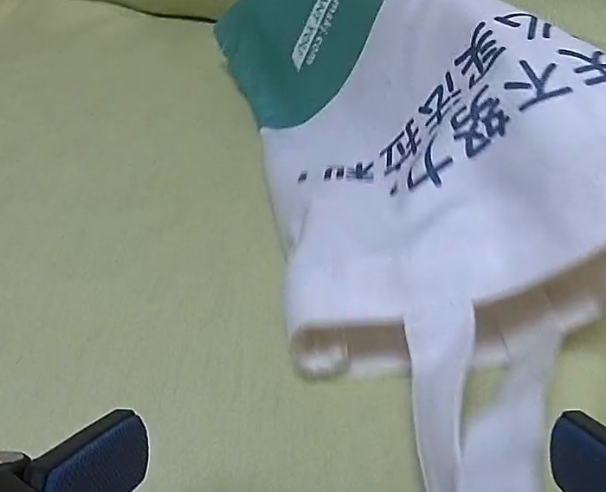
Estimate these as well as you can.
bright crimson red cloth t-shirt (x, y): bright crimson red cloth t-shirt not found
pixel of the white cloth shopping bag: 465,197
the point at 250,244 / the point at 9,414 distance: 15.5 centimetres
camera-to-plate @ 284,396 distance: not in frame
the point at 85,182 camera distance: 41.4 centimetres
